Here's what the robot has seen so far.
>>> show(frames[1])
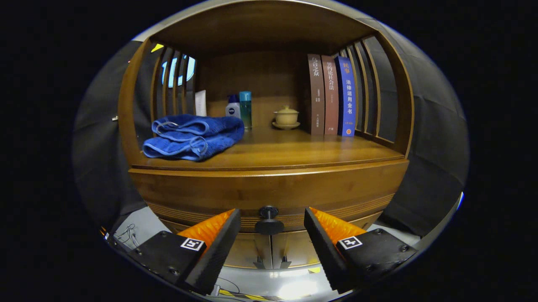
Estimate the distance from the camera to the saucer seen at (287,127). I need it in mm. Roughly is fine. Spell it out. Four hundred two millimetres
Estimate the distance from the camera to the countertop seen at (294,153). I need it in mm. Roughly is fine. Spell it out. Two hundred eighteen millimetres
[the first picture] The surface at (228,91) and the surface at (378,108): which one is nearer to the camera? The surface at (378,108)
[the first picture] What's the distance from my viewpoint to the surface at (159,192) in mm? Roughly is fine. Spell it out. One hundred fifty-four millimetres
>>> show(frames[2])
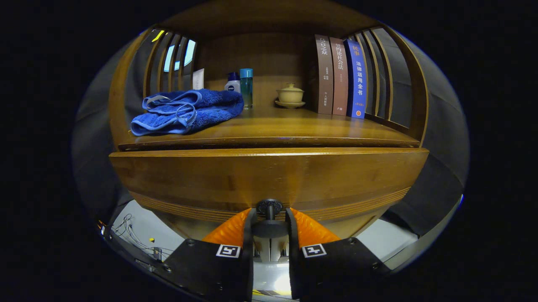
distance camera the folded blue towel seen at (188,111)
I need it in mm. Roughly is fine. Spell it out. One hundred fifty-one millimetres
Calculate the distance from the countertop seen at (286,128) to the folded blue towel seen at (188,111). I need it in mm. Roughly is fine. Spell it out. One hundred thirty-five millimetres
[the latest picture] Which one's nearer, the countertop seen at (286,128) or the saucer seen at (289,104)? The countertop
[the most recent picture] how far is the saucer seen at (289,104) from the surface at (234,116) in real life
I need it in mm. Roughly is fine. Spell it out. One hundred seventy-one millimetres
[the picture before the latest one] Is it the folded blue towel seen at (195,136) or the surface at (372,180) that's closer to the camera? The surface at (372,180)
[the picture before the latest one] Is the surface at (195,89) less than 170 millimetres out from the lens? Nope
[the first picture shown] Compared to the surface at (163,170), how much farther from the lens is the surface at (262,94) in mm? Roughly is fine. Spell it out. Two hundred eighty-nine millimetres
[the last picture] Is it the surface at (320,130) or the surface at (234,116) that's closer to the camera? The surface at (320,130)
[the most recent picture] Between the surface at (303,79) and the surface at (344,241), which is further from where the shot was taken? The surface at (303,79)
